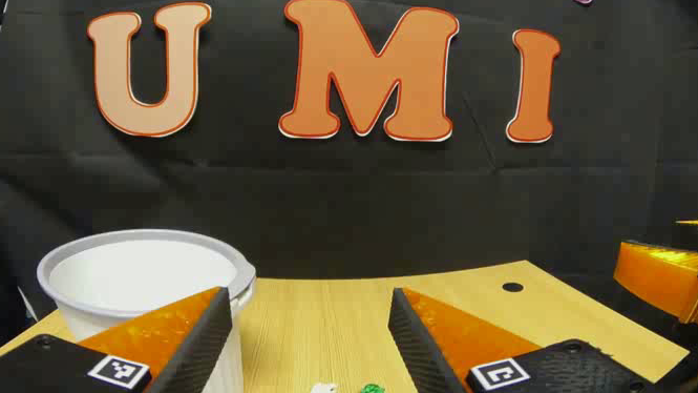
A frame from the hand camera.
> Is the desk at (321, 312) less than 0.4 m away from where the picture was taken? (Y/N)
N
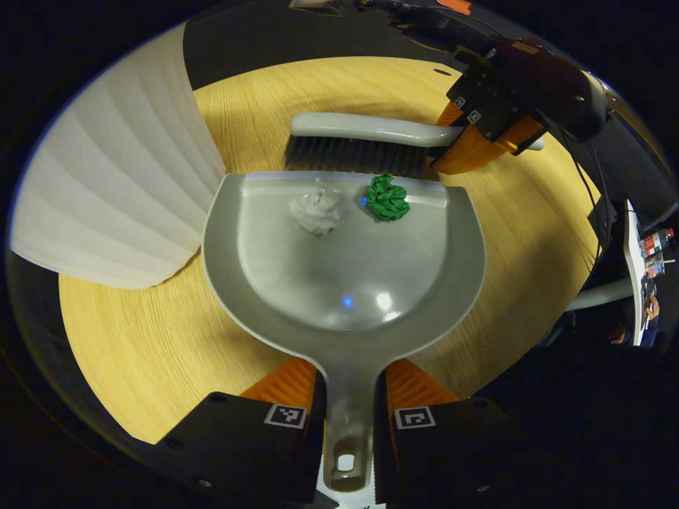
> Is the dustpan at (348, 283) less than 0.1 m away from where the picture was taken? (Y/N)
N
